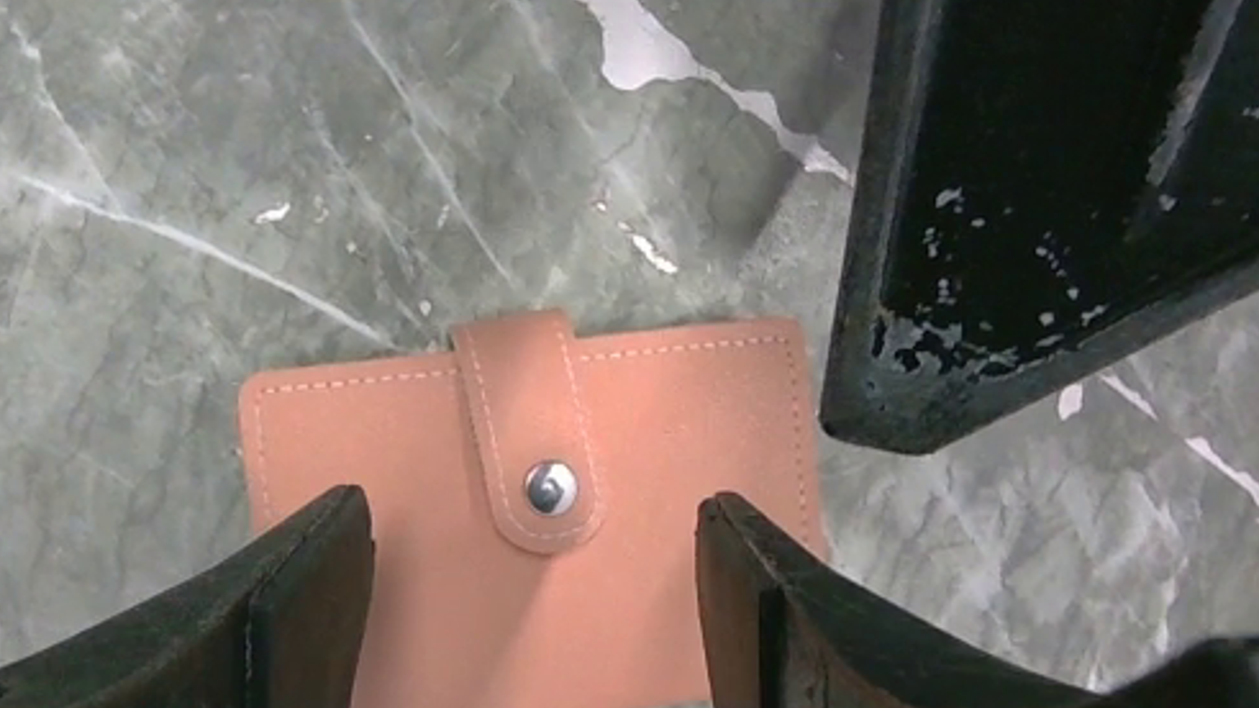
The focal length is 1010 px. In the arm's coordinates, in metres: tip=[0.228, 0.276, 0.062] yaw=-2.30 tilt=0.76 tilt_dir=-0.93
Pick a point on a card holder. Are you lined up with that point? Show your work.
Card holder: pixel (552, 547)
Where the gripper would land if it went straight down: (521, 458)
Offset right in the picture ≈ 0.006 m
Offset up in the picture ≈ -0.016 m
Picture right, in the arm's axes = (cos(yaw), sin(yaw)) = (cos(-2.30), sin(-2.30)) = (-0.666, -0.746)
Picture up, in the arm's axes = (-sin(yaw), cos(yaw)) = (0.746, -0.666)
Move = offset right × picture right + offset up × picture up = 0.006 × (-0.666, -0.746) + (-0.016) × (0.746, -0.666) = (-0.016, 0.006) m
Target = tip + move = (0.228, 0.276) + (-0.016, 0.006) = (0.212, 0.282) m
Length of the move = √((-0.016)² + 0.006²) = 0.017 m
Lined up (within 0.02 m)? 0.017 < 0.02, so yes
